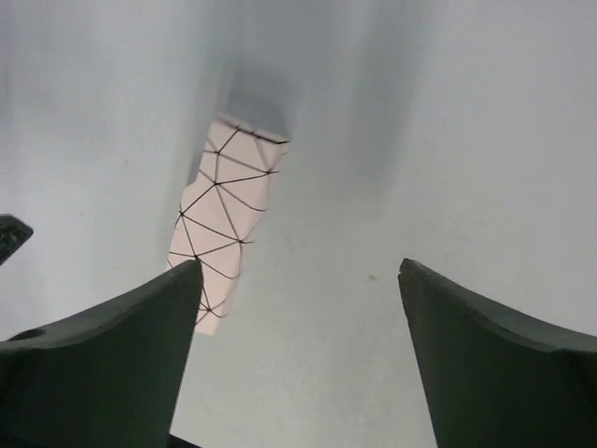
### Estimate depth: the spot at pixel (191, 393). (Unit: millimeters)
351 mm

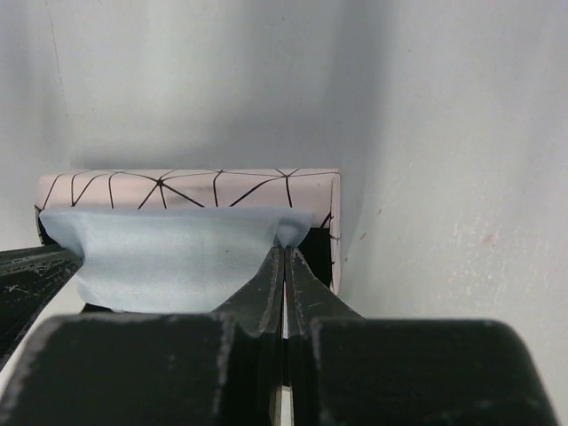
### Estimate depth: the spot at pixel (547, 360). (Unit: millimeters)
155 mm

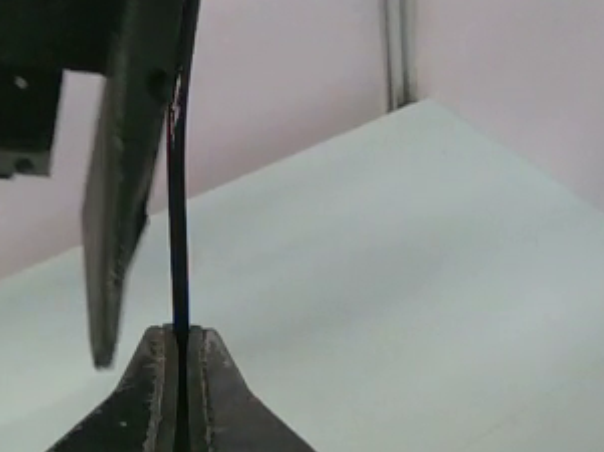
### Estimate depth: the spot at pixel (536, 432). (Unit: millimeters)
624 mm

